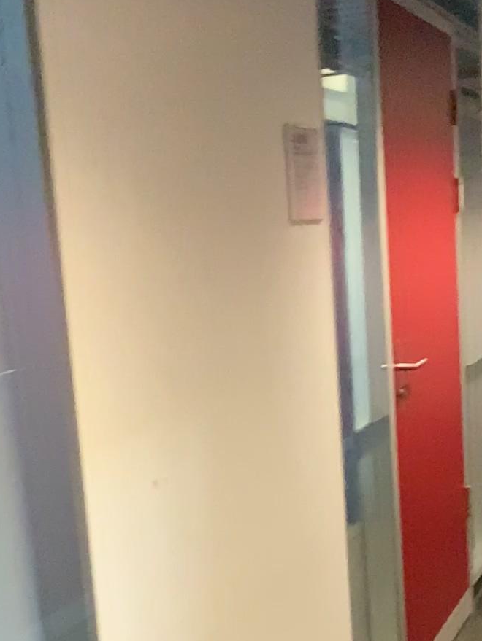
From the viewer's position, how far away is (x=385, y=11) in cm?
369

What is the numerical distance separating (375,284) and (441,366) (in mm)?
631

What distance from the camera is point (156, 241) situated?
205 cm

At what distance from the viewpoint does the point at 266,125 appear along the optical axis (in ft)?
8.37

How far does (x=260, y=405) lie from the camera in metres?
2.46

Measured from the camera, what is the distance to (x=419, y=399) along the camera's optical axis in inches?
148

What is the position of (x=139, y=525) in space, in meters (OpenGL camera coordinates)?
(-0.17, -0.35, -1.95)

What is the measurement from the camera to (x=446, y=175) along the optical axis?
4.11m

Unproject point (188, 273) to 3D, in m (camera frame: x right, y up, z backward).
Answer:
(-0.10, 0.08, -2.16)

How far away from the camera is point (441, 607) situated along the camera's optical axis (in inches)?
153

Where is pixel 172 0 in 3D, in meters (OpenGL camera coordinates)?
(-0.12, 0.57, -2.15)

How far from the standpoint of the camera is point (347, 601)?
9.70 feet

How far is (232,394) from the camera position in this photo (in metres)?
2.33
